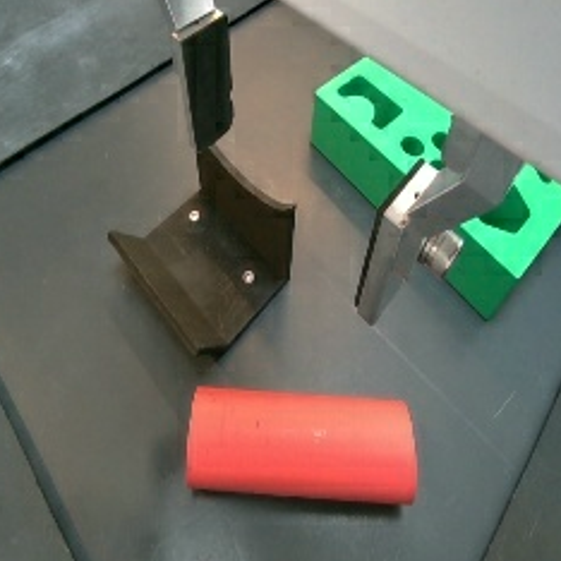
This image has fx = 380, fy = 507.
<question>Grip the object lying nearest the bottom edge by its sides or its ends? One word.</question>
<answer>Sides</answer>
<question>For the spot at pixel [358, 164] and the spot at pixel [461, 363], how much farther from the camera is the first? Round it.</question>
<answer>6cm</answer>
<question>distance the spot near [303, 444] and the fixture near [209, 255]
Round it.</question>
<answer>16cm</answer>
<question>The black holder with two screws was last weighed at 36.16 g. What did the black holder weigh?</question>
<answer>36.16 g</answer>
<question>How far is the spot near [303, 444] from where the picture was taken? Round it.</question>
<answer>25cm</answer>
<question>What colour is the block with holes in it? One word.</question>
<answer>Green</answer>
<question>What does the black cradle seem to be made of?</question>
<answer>It seems to be made of black plastic.</answer>
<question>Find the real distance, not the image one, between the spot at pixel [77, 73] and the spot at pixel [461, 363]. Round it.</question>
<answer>46cm</answer>
